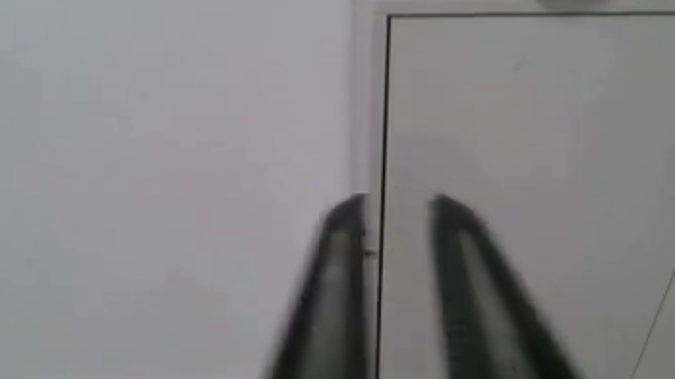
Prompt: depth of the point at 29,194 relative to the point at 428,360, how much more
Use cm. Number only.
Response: 19.0

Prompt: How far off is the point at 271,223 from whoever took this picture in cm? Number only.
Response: 72.2

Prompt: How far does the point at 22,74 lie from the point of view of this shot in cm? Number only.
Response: 62.9

